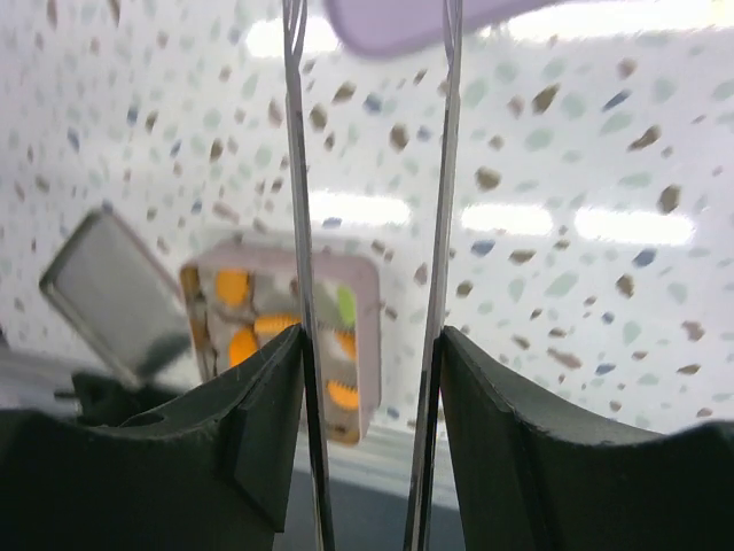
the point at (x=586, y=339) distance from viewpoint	38 cm
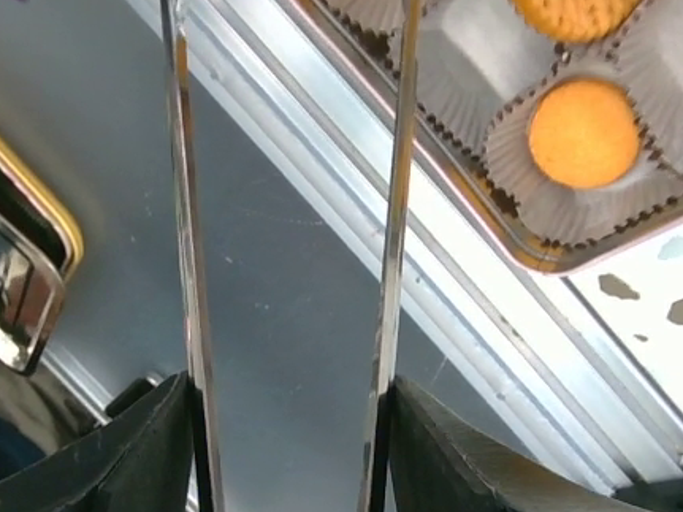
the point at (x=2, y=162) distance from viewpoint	47 cm
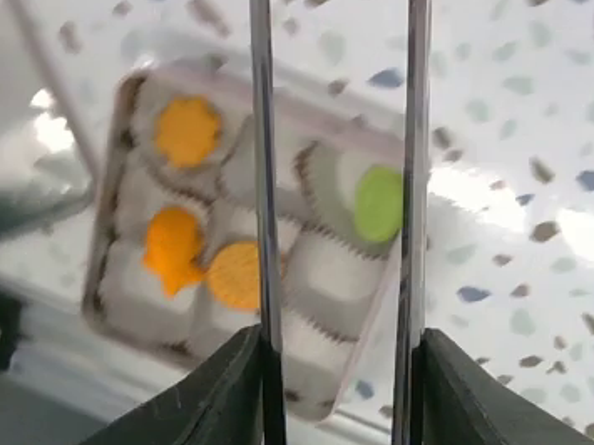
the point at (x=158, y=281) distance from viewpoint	47 cm
